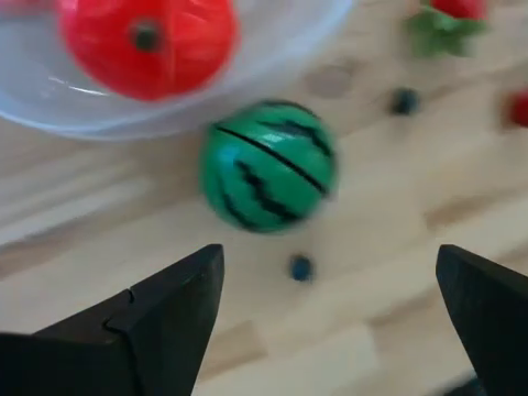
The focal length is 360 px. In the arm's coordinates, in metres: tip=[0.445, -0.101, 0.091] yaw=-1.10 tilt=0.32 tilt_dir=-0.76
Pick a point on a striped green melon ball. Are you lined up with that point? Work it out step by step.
Striped green melon ball: at (268, 165)
Going straight down, the gripper lands at: (289, 212)
Gap right in the image ≈ -0.010 m
Gap up in the image ≈ 0.023 m
Image right, in the arm's axes = (cos(yaw), sin(yaw)) = (cos(-1.10), sin(-1.10)) = (0.454, -0.891)
Image up, in the arm's axes = (-sin(yaw), cos(yaw)) = (0.891, 0.454)
Move = gap right · image right + gap up · image up = -0.010 · (0.454, -0.891) + 0.023 · (0.891, 0.454) = (0.016, 0.019) m
Target = tip + move = (0.445, -0.101) + (0.016, 0.019) = (0.461, -0.082) m
Distance to move = √(0.016² + 0.019²) = 0.025 m
Lined up (within 0.02 m)? 0.025 ≥ 0.02, so no
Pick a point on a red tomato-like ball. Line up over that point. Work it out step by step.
Red tomato-like ball: at (149, 41)
Going straight down, the gripper lands at: (289, 212)
Gap right in the image ≈ -0.054 m
Gap up in the image ≈ 0.071 m
Image right, in the arm's axes = (cos(yaw), sin(yaw)) = (cos(-1.10), sin(-1.10)) = (0.454, -0.891)
Image up, in the arm's axes = (-sin(yaw), cos(yaw)) = (0.891, 0.454)
Move = gap right · image right + gap up · image up = -0.054 · (0.454, -0.891) + 0.071 · (0.891, 0.454) = (0.039, 0.080) m
Target = tip + move = (0.445, -0.101) + (0.039, 0.080) = (0.484, -0.021) m
Distance to move = √(0.039² + 0.080²) = 0.089 m
Lined up before moving (within 0.02 m)? 0.089 ≥ 0.02, so no
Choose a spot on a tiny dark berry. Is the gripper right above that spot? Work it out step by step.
Tiny dark berry: at (300, 267)
Going straight down, the gripper lands at: (289, 212)
Gap right in the image ≈ 0.016 m
Gap up in the image ≈ -0.046 m
Image right, in the arm's axes = (cos(yaw), sin(yaw)) = (cos(-1.10), sin(-1.10)) = (0.454, -0.891)
Image up, in the arm's axes = (-sin(yaw), cos(yaw)) = (0.891, 0.454)
Move = gap right · image right + gap up · image up = 0.016 · (0.454, -0.891) + (-0.046) · (0.891, 0.454) = (-0.034, -0.035) m
Target = tip + move = (0.445, -0.101) + (-0.034, -0.035) = (0.411, -0.136) m
Distance to move = √((-0.034)² + (-0.035)²) = 0.049 m
Lined up (within 0.02 m)? 0.049 ≥ 0.02, so no
